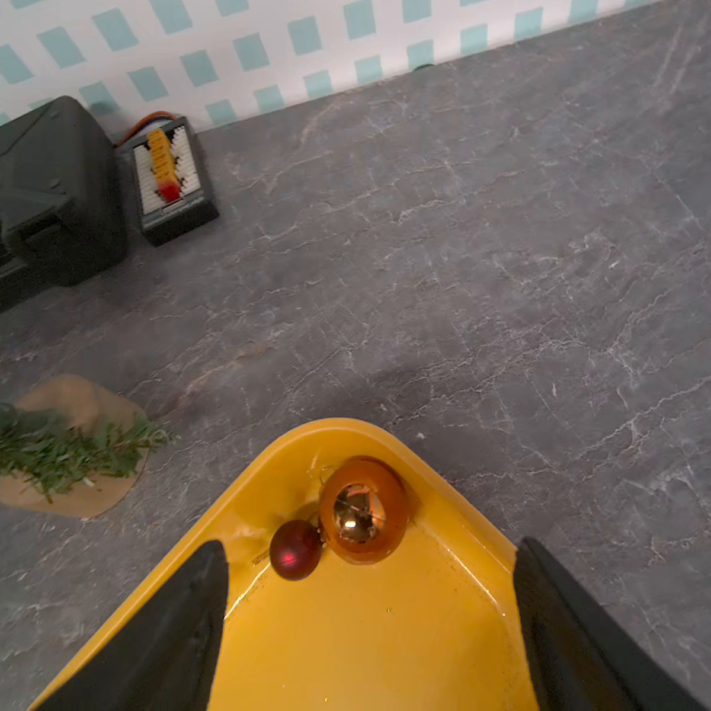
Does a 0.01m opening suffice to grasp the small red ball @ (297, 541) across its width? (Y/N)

N

